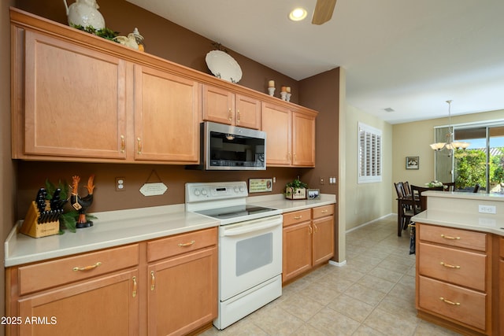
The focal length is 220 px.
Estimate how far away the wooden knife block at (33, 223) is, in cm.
133.6
